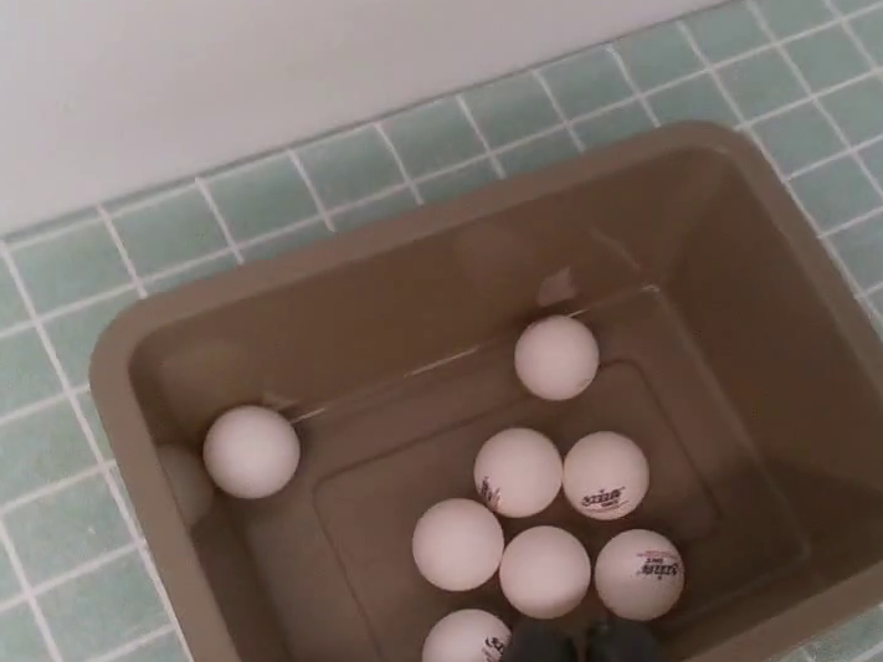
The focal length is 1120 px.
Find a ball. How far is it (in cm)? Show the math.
Pixel: (543, 570)
Edge pixels: (500, 562), (589, 582)
Apparent size = sqrt((589 - 500)**2 + (582 - 562)**2) = 91 px
Real size ~ 3.9 cm
Depth = focal length * real size / apparent size = 1120 * 3.9 / 91 = 48.0 cm
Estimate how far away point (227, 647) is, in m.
0.392
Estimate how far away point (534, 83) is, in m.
0.627
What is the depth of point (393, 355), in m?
0.523
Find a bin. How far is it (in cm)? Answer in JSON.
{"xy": [799, 309], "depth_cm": 51.0}
